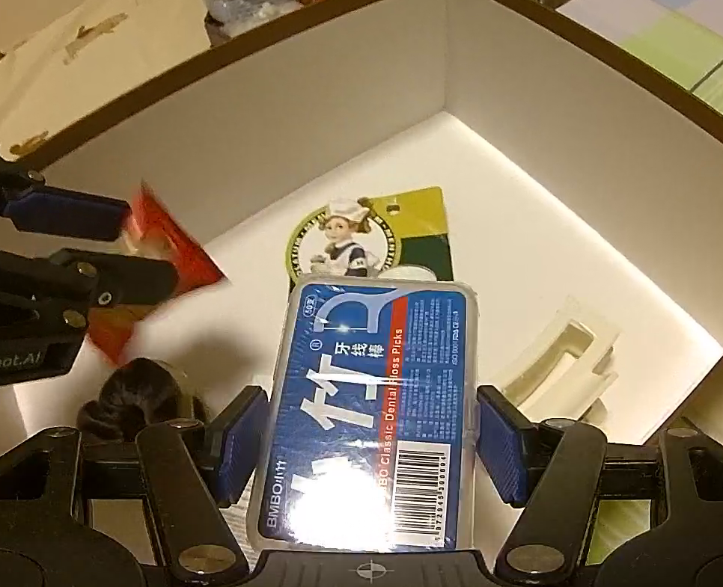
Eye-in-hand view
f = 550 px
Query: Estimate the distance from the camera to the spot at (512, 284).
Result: about 28.8 centimeters
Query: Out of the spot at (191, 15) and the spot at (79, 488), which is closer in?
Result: the spot at (79, 488)
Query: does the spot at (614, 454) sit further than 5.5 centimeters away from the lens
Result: yes
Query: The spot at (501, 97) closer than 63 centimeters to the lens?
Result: yes
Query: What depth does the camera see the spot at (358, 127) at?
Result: about 31.6 centimeters
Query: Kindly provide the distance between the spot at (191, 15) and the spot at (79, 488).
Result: about 122.7 centimeters
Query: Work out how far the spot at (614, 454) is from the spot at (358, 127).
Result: about 26.8 centimeters
